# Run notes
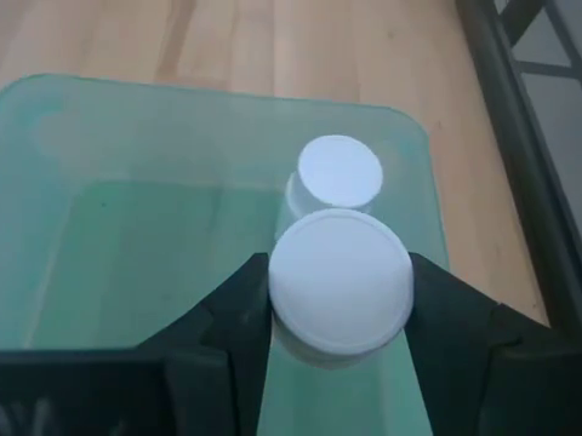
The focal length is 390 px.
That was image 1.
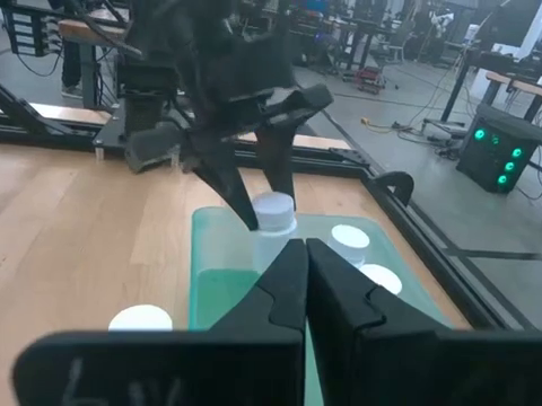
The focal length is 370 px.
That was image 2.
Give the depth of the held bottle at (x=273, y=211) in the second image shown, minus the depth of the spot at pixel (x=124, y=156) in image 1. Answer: 10.4 cm
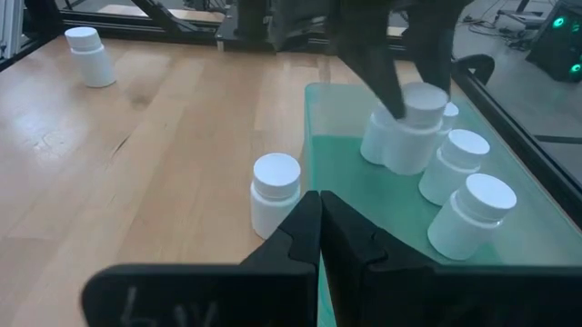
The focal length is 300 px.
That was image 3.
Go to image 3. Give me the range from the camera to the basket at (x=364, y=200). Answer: 29.2 cm
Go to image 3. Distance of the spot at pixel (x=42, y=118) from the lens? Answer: 34.6 cm
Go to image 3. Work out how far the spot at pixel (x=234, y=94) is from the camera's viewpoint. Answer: 41.8 cm
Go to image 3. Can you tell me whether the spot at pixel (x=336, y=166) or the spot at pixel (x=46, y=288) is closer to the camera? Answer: the spot at pixel (x=46, y=288)
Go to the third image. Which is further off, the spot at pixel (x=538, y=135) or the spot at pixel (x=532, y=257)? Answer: the spot at pixel (x=538, y=135)
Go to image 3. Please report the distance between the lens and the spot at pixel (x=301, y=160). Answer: 32.9 cm
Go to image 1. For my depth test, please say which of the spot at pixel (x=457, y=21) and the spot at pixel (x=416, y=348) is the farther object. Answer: the spot at pixel (x=457, y=21)
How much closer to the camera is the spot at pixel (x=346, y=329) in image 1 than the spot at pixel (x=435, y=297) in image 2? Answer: 30.3 cm
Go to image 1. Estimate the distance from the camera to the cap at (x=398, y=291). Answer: 8.8 cm
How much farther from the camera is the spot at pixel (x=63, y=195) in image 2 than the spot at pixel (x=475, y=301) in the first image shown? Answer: 34.6 cm
